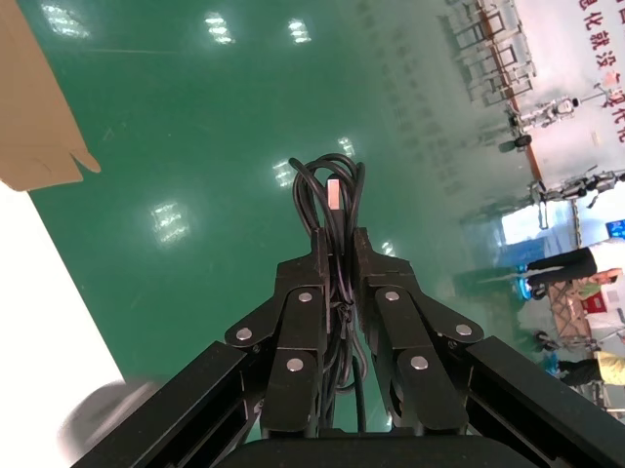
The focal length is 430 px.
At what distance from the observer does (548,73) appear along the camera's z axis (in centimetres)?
363.5

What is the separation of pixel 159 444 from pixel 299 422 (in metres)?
0.024

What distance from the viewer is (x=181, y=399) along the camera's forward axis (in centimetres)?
8.2

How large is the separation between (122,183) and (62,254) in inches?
4.43

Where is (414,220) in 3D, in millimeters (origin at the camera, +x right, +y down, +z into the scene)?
(301, -39, 1259)

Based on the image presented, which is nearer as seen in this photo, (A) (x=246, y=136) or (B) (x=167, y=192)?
(B) (x=167, y=192)

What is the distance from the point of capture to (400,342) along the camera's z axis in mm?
95

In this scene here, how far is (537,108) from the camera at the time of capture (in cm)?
372.1

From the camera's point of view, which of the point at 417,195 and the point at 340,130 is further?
the point at 417,195

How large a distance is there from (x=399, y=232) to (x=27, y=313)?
91.3 centimetres

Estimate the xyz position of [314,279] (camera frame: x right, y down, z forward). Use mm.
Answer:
(1, 13, 127)

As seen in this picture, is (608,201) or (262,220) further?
(608,201)

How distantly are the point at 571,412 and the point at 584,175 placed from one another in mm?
4305

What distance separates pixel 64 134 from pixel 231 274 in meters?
0.269

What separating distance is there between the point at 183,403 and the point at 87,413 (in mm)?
397

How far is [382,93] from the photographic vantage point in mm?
1301

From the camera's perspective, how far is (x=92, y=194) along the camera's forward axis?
0.459 metres

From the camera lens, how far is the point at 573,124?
3.633m

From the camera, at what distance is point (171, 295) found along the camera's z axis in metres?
0.512

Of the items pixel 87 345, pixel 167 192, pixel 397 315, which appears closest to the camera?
pixel 397 315

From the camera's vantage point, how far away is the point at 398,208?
3.867ft

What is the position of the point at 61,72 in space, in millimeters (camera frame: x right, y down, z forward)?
(-275, -177, 464)

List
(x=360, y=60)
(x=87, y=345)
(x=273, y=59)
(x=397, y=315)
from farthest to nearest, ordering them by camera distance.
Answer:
(x=360, y=60)
(x=273, y=59)
(x=87, y=345)
(x=397, y=315)
